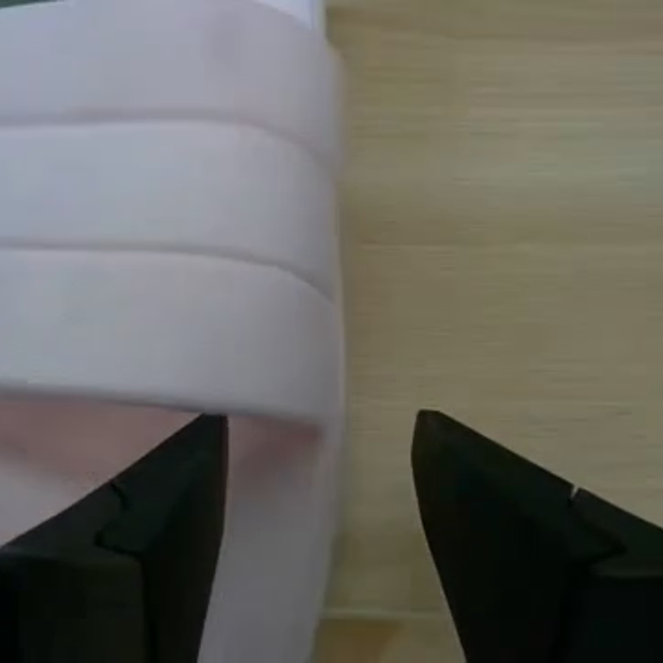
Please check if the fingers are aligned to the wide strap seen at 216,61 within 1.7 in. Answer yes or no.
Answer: No
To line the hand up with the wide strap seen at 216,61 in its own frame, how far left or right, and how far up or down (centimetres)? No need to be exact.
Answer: 2 to the left, 7 up
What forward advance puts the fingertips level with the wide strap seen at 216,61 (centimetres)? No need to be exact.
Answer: 3
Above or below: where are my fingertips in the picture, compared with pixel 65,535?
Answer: Above
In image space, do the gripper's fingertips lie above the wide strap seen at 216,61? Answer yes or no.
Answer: No
